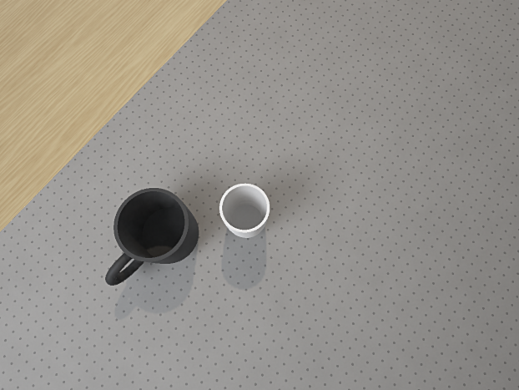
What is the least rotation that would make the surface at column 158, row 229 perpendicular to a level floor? around 90 deg
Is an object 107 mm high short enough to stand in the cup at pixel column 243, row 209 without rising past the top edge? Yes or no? no
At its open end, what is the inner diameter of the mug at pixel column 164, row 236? around 64 mm
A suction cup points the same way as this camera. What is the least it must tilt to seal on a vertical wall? around 76 deg
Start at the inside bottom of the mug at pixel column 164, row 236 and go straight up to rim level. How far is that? around 66 mm
